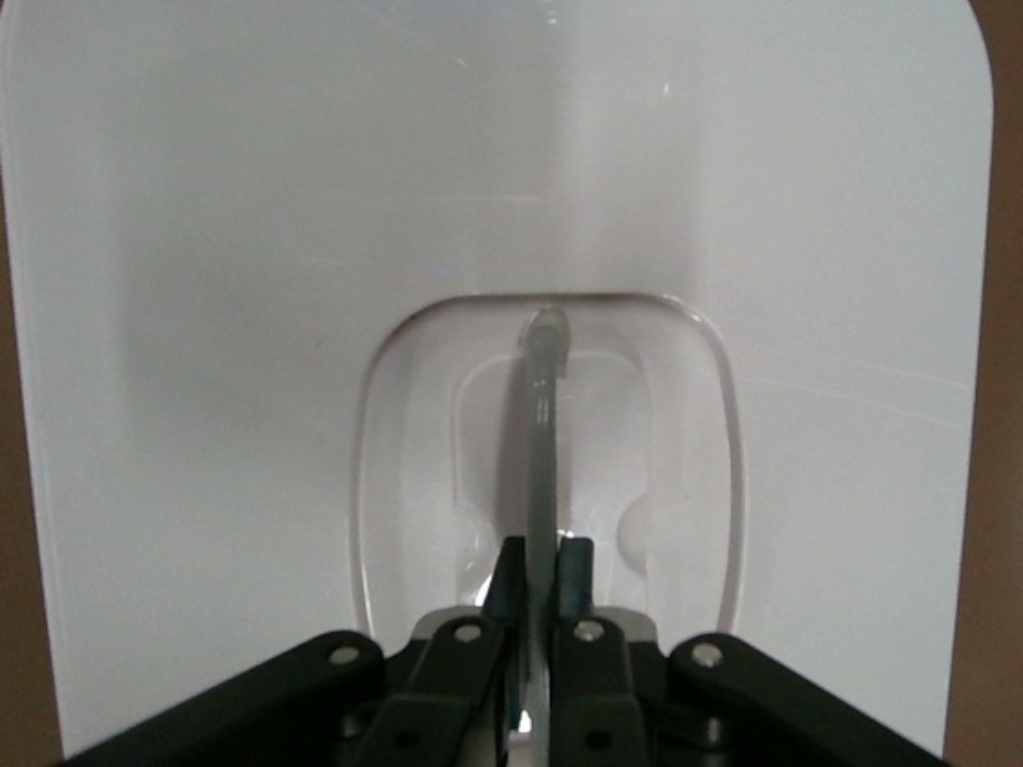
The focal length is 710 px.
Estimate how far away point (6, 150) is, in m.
0.15
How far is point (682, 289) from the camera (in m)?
0.18
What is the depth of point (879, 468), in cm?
18.7
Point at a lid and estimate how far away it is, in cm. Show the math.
Pixel: (276, 254)
Edge pixels: (17, 323), (978, 323)
Span in pixels = 978 - 17 = 961 px
Actual span: about 23.1 cm
Depth = focal length * actual span / span in pixels = 710 * 23.1 / 961 = 17.1 cm
